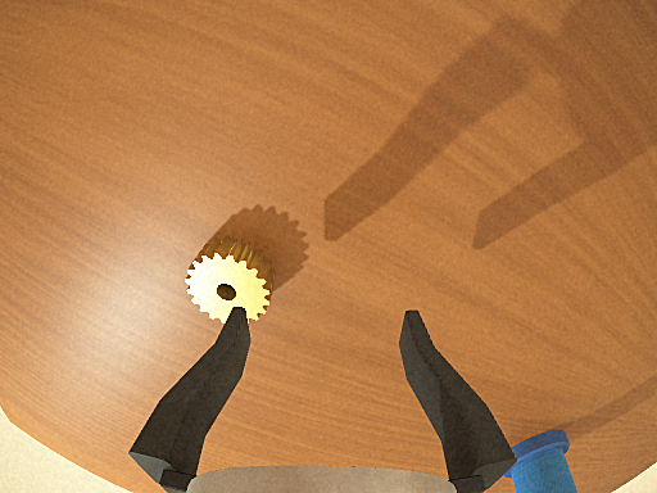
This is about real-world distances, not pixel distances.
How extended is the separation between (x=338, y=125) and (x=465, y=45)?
6.5 cm

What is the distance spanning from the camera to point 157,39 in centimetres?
11.2

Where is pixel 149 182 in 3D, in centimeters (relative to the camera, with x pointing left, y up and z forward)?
(8.9, 3.2, 14.7)

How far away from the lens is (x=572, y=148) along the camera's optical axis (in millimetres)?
129

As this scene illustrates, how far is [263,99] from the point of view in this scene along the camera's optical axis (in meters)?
0.127

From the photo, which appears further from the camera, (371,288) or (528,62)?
(371,288)

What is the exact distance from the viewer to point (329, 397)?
0.225 meters

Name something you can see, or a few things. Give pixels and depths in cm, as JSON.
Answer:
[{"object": "gear", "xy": [234, 271], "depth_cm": 15.0}]

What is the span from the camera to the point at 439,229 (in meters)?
0.155

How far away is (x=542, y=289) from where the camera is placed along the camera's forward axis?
6.77 inches

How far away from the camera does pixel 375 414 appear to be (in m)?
0.236

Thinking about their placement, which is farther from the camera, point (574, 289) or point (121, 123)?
point (574, 289)

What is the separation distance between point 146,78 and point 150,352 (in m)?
0.185

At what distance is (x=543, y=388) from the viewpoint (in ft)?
0.738

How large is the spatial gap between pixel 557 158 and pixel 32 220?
31.3cm

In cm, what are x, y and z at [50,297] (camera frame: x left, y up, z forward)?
(21.6, -3.9, 19.2)

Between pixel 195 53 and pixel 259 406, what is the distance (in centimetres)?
24.0

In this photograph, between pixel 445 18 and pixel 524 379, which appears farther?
pixel 524 379
